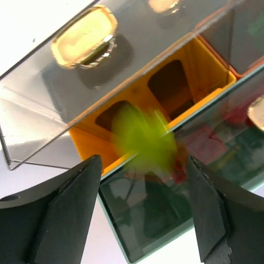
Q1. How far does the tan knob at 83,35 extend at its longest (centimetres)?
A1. ~3.8 cm.

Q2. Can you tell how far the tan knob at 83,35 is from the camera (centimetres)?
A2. ~11.4 cm.

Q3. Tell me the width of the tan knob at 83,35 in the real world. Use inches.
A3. ~0.9 in.

